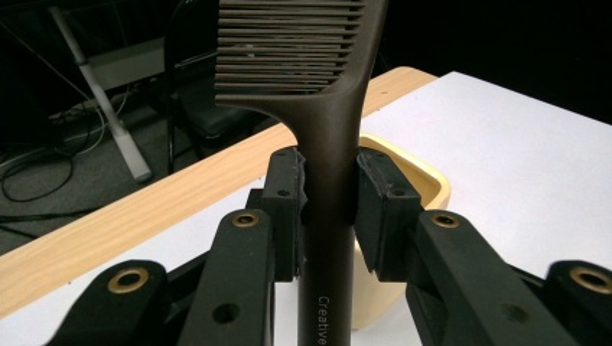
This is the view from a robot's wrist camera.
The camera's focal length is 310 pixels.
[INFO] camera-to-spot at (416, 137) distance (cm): 40.5
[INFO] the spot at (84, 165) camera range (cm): 138.1
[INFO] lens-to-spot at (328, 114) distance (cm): 9.6
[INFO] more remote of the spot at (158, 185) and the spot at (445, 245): spot at (158, 185)
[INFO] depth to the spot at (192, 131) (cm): 83.6
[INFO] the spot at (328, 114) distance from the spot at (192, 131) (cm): 80.8
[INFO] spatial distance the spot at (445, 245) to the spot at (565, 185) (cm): 37.1
